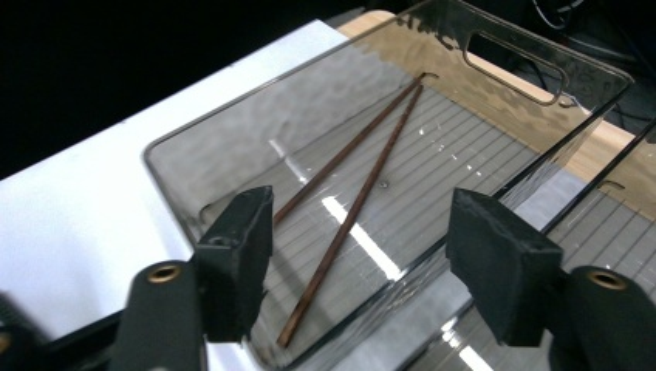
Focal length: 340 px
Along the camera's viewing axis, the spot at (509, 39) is 24.3 cm out.
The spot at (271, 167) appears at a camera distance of 27.9 cm.
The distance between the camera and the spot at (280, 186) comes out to 26.8 cm.
